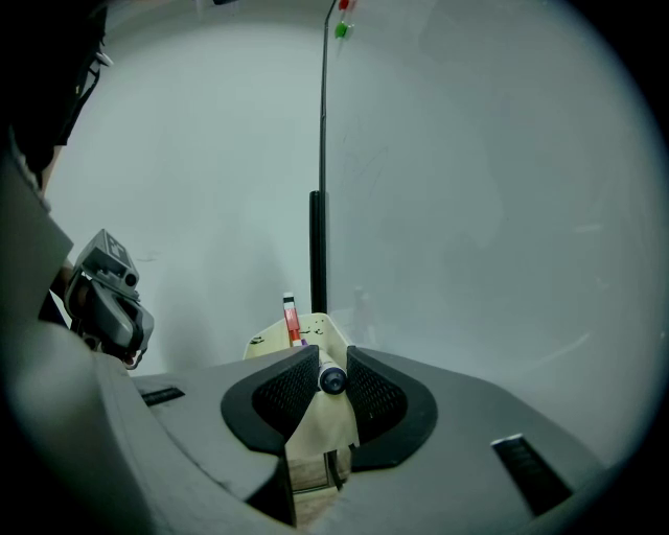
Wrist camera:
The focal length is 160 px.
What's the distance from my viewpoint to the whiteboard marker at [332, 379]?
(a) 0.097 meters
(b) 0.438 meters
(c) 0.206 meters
a
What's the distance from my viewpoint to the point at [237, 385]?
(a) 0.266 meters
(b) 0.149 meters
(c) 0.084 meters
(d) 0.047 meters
d
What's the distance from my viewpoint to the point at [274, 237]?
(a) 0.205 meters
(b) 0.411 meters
b
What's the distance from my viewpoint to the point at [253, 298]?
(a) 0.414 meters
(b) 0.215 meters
a
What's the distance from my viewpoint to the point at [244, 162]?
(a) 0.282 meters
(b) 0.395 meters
b
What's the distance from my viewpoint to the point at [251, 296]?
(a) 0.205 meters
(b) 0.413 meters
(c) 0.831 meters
b
